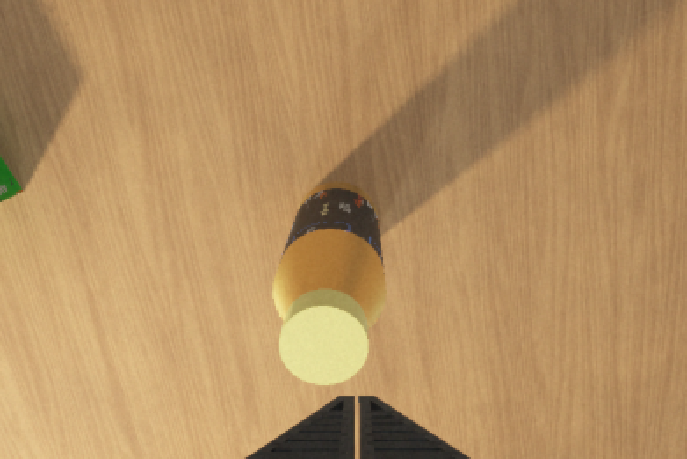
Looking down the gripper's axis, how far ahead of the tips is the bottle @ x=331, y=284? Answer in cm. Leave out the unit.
6.1
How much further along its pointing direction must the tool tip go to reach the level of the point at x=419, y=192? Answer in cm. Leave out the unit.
17.5
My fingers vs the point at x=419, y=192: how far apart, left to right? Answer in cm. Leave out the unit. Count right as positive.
3.5
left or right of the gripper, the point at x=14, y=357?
left
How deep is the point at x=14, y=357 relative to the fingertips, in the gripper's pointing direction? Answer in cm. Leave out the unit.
19.7
